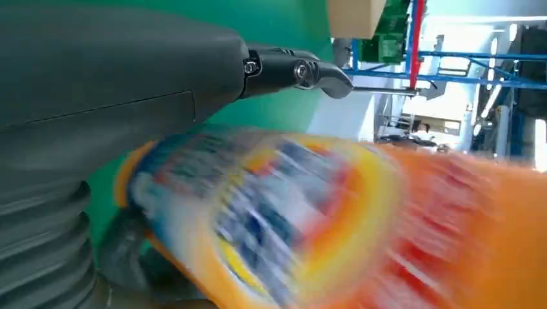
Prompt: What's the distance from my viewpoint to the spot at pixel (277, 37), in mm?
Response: 528 mm

